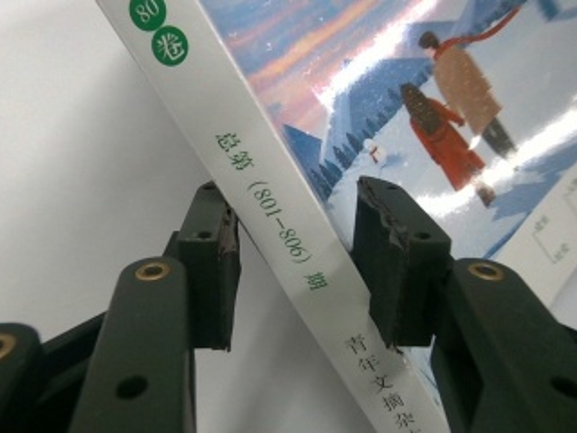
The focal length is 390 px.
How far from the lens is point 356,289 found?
0.093m

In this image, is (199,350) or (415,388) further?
(199,350)

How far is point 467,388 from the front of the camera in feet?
0.219

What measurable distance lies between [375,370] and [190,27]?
0.295 feet

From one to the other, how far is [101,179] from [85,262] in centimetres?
4.4

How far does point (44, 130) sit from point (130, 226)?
75 mm

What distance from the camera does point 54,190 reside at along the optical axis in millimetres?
174

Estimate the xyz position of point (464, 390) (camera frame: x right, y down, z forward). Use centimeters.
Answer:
(3.0, 2.9, 6.7)

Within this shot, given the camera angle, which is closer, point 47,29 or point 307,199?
point 307,199

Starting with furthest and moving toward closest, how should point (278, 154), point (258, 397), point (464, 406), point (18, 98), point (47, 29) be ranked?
point (47, 29)
point (18, 98)
point (258, 397)
point (278, 154)
point (464, 406)

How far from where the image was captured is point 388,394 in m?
0.099

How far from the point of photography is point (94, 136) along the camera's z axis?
19.6cm

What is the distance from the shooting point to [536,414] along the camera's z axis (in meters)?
0.047

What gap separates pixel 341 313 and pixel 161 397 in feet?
0.180

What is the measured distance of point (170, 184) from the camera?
0.612 ft

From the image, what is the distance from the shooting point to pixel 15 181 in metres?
0.174

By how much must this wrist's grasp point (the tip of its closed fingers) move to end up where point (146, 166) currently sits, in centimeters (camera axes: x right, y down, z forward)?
(-7.0, -2.0, 8.2)

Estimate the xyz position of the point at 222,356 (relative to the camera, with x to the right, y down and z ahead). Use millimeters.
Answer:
(-25, 53, 147)

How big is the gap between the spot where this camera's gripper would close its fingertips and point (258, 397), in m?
0.079

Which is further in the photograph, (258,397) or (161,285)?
(258,397)

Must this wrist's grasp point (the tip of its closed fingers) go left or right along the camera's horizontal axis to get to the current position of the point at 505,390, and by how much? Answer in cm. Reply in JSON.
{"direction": "right", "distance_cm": 2.8}

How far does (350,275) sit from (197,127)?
0.049 m

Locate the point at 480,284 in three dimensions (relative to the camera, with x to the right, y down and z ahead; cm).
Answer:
(3.4, 1.2, 7.1)

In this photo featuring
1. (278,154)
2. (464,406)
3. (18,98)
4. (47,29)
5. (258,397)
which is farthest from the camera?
(47,29)

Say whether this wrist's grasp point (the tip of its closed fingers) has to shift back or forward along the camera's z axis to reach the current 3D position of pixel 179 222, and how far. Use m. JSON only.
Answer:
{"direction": "forward", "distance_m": 0.068}

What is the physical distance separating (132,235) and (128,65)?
0.119 metres

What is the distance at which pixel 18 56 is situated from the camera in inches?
8.64
